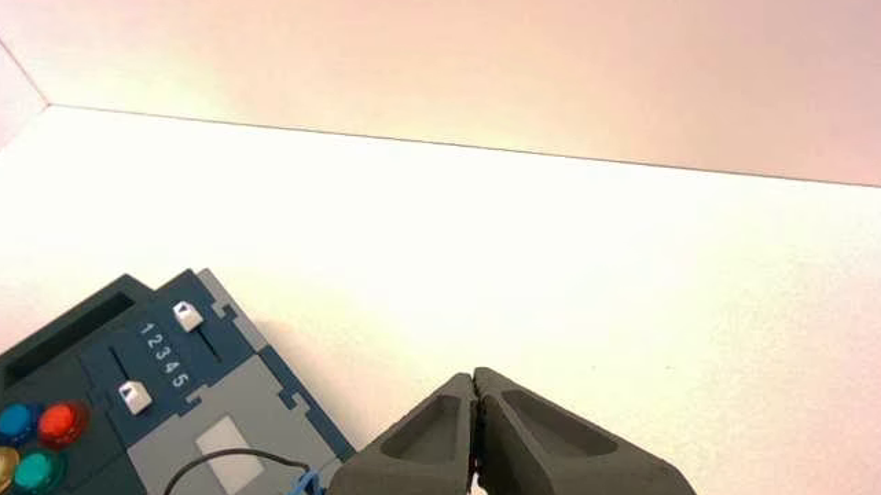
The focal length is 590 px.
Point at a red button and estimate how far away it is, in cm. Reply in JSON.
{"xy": [65, 418], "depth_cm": 37.4}
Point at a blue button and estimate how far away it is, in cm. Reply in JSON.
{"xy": [17, 420], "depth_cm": 38.0}
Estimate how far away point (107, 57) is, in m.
0.679
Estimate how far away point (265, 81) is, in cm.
62.6
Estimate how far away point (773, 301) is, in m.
0.448
